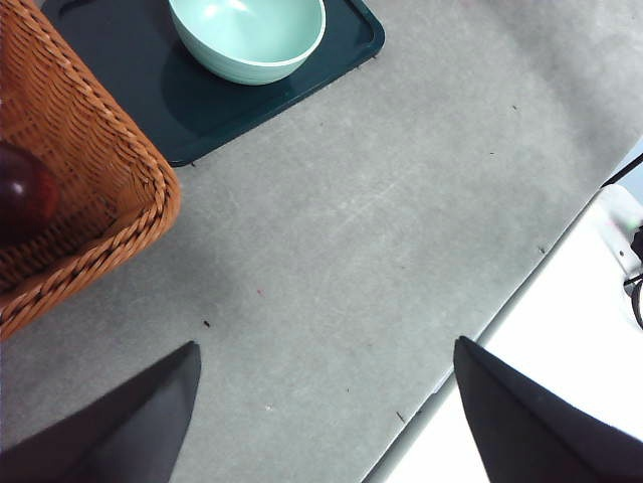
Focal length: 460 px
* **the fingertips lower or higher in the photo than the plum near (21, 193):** lower
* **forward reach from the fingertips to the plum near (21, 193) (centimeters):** 13.5
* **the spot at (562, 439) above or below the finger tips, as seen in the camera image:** below
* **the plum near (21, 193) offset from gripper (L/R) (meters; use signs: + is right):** -0.167
